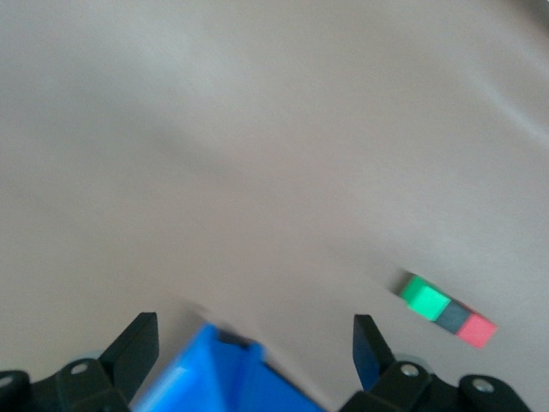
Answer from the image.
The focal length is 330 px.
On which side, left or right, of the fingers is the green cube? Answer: right
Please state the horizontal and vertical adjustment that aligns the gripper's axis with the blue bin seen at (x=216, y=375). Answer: 2in left and 5in down
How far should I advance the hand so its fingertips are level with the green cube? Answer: 9in
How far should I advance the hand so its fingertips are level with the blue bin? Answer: 7in
